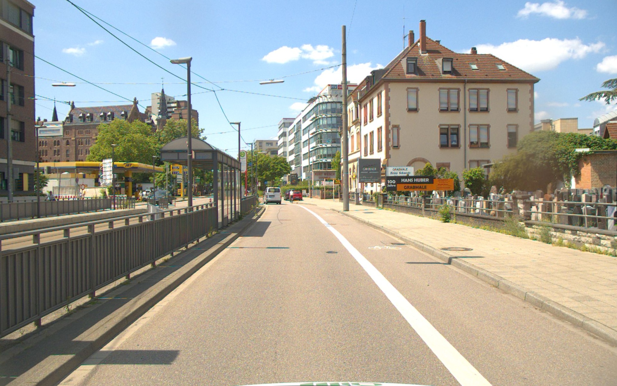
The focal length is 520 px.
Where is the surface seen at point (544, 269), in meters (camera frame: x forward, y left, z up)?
(9.22, -4.10, -1.34)

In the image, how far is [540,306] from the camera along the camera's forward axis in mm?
7010

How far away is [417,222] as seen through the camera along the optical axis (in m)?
21.3

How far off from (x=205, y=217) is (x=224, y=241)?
3.75 feet

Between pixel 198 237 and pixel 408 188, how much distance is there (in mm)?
25029

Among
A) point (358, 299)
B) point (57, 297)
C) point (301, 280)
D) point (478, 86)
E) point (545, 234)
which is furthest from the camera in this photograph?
point (478, 86)

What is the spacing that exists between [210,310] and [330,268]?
398cm

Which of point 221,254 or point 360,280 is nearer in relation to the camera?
point 360,280

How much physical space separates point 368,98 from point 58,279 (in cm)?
5339

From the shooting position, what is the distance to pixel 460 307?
6.90 m

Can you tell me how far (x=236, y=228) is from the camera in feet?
59.3

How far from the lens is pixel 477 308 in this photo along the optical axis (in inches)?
268

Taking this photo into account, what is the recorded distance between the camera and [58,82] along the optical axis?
36005 mm

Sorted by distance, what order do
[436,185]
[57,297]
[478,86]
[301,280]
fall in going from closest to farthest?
[57,297], [301,280], [436,185], [478,86]

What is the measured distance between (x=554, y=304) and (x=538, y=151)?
31305mm

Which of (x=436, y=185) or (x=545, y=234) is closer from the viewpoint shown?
(x=545, y=234)

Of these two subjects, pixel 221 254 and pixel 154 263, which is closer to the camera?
pixel 154 263

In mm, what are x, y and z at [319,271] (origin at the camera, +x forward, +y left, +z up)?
(9777, -108, -1471)

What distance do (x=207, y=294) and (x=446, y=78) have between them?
151ft

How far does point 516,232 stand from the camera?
1495 centimetres

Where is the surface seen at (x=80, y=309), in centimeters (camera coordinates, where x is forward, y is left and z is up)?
(614, 276, -135)

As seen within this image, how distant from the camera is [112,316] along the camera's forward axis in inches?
229

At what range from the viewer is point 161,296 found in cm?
714
